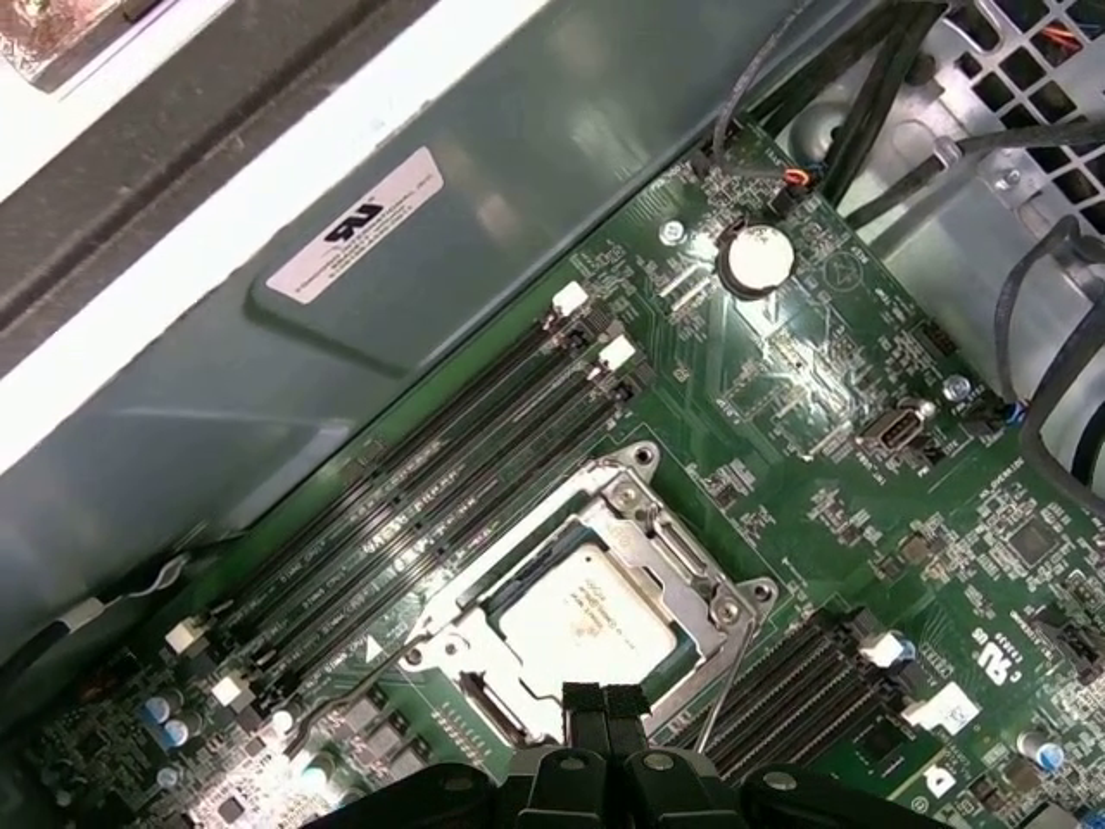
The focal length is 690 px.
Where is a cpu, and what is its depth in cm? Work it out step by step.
Pixel: (579, 612)
Edge pixels: (523, 684), (637, 591)
Apparent size = √((637 − 523)² + (684 − 591)²) = 147 px
Physical size ≈ 4.4 cm
Distance = focal length × physical size / apparent size = 690 × 4.4 / 147 = 20.7 cm
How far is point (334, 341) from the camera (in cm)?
13.4
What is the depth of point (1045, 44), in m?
0.189
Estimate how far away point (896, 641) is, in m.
0.193
